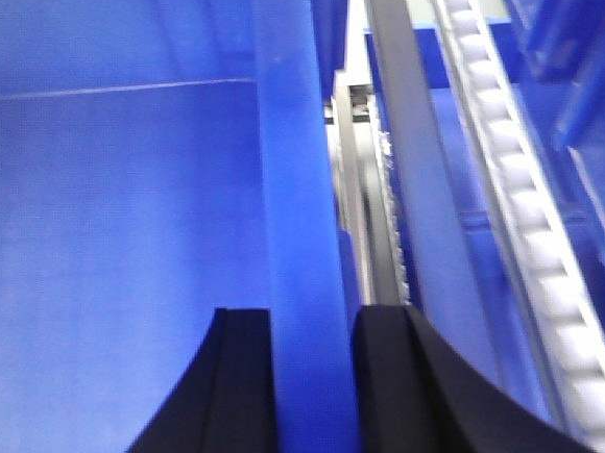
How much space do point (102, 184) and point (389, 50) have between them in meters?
0.253

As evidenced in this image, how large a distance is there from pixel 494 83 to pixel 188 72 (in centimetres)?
27.1

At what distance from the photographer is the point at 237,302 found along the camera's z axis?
271 millimetres

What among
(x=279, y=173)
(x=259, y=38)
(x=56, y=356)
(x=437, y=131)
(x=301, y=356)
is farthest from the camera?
(x=437, y=131)

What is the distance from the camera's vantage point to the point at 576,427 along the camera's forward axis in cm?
31.1

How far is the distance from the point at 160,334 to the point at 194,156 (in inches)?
4.03

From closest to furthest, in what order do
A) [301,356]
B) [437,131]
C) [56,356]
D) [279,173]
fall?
1. [301,356]
2. [279,173]
3. [56,356]
4. [437,131]

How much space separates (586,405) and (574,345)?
0.036 m

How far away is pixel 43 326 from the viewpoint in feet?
0.892

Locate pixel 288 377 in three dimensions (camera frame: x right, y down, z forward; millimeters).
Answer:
(-2, 27, 92)

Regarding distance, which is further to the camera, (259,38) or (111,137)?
(111,137)

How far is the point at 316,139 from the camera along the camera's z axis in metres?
0.126

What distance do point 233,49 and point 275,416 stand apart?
0.832 ft

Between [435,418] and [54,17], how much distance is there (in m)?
0.268

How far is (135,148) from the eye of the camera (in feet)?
0.997

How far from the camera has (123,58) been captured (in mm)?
293

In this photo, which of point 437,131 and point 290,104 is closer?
point 290,104

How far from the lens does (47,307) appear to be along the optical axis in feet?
0.902

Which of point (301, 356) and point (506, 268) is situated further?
point (506, 268)

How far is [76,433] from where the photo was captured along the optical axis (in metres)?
0.252

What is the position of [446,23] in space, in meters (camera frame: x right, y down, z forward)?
(0.142, -0.201, 0.499)

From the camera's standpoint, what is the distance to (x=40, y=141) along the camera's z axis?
308mm

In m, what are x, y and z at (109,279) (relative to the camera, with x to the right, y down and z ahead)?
(-0.103, 0.028, 0.278)
